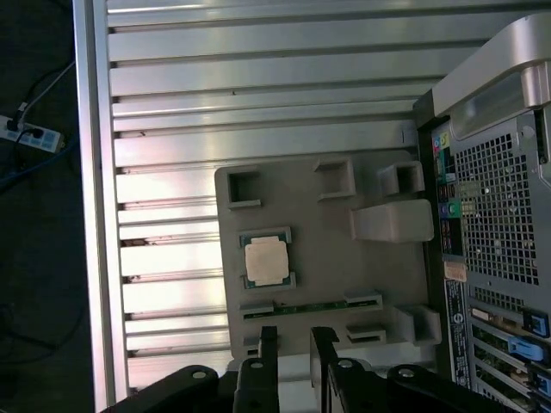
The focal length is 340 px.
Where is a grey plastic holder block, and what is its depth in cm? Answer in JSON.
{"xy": [402, 221], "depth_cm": 23.0}
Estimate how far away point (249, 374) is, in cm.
10.3
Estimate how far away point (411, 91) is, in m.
0.383
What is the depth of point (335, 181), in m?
0.369
